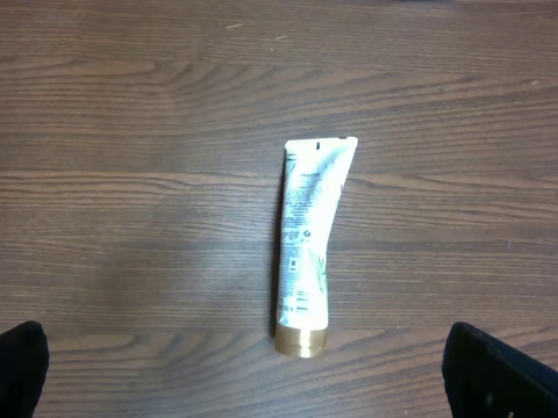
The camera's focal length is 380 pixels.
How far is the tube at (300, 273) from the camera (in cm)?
36.4
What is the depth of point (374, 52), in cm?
43.0
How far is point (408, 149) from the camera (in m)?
0.42
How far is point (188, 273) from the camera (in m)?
0.38
